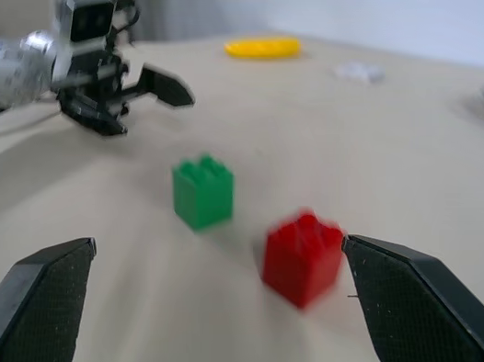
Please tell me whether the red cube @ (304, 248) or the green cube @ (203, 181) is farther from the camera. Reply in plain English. Out of the red cube @ (304, 248) and the green cube @ (203, 181), the one further from the camera is the green cube.
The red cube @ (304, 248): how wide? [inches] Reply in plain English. The real width of the red cube @ (304, 248) is roughly 1.8 in.
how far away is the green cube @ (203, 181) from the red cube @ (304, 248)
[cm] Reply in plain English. In the real scene, the red cube @ (304, 248) and the green cube @ (203, 181) are separated by 8.4 cm, point to point.
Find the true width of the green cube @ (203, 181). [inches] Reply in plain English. The green cube @ (203, 181) has a width of 1.7 in.
